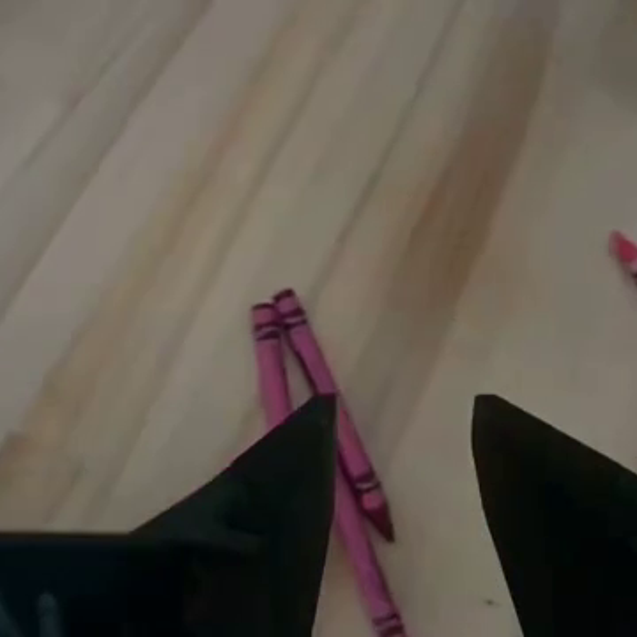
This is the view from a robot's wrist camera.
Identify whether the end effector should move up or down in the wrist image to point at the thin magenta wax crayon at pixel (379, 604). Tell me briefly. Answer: In the picture, down.
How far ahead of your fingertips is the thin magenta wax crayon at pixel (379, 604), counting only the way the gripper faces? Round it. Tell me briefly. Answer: 4cm more.
